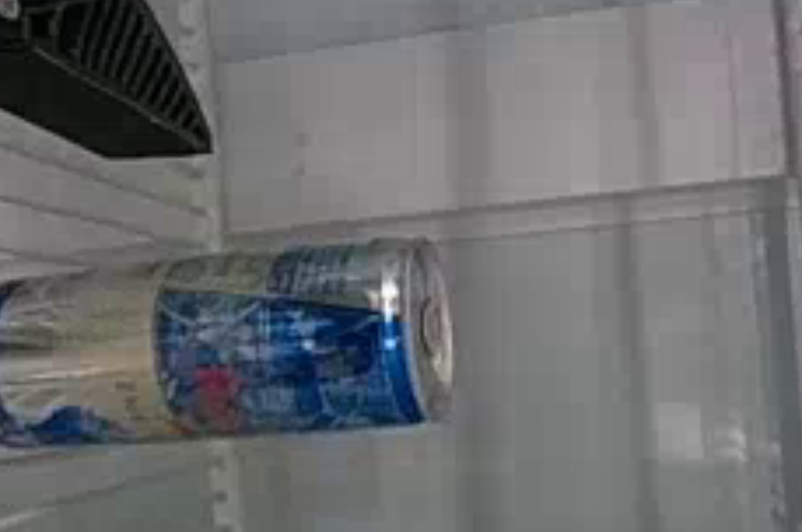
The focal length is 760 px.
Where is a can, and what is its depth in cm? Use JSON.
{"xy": [246, 344], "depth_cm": 19.1}
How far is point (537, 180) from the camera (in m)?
0.346
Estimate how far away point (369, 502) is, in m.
0.371
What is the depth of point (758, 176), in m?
0.332
